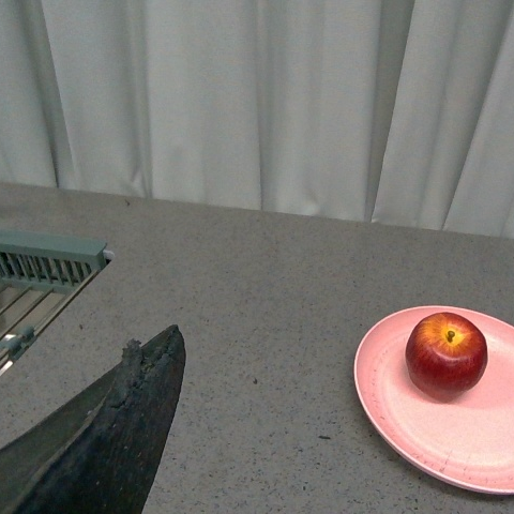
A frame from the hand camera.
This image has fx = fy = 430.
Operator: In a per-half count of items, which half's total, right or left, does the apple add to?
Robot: right
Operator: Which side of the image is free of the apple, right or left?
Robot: left
